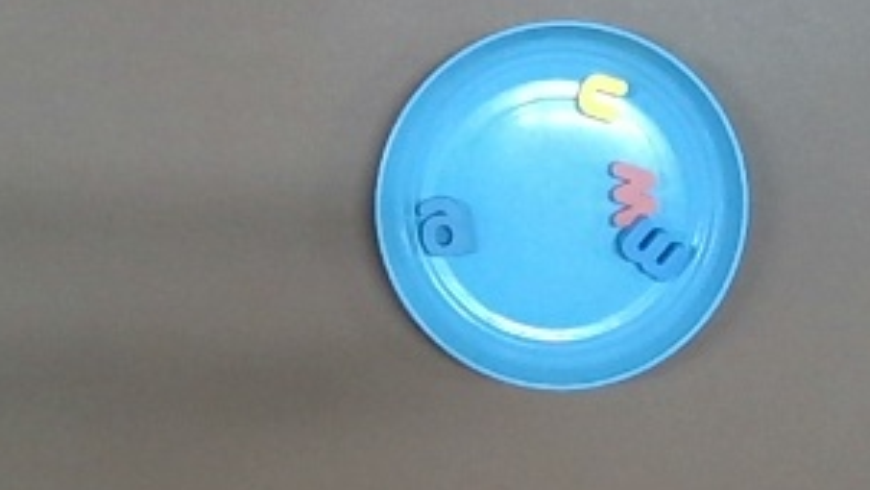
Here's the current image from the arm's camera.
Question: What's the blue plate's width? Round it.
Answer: 0.20 m

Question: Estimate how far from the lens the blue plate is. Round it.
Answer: 0.61 m

